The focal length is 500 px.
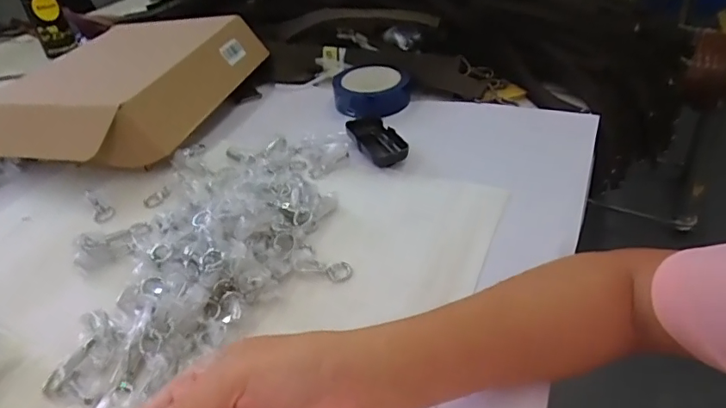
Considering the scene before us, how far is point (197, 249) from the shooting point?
0.48m

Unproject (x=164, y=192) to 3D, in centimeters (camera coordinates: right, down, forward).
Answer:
(-24.6, -1.4, 61.9)

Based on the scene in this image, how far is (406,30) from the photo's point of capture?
826 mm

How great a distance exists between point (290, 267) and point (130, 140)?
0.983ft

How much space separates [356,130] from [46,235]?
40.3 cm

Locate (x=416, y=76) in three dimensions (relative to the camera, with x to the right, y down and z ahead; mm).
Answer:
(84, -201, 786)

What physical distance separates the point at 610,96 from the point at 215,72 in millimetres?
616

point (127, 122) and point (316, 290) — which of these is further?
point (127, 122)

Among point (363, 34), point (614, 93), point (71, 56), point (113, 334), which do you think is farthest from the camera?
point (71, 56)

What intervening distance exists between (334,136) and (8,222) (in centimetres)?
42.5

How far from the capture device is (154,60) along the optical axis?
0.98 m

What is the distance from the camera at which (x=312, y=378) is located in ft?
0.94

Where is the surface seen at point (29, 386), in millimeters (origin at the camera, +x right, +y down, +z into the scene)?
(-286, 156, 430)

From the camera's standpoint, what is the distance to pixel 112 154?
2.082 ft

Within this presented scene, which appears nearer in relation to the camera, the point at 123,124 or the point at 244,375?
the point at 244,375

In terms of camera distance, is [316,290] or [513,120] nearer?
[316,290]

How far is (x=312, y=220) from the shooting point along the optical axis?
548 millimetres

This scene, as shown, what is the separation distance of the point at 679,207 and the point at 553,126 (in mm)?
1234

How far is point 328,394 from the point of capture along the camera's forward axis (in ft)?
0.96

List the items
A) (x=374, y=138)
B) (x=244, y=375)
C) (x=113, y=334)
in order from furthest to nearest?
1. (x=374, y=138)
2. (x=113, y=334)
3. (x=244, y=375)

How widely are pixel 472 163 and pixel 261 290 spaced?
0.43m

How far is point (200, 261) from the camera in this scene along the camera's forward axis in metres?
0.47

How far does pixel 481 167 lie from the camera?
78.5 centimetres
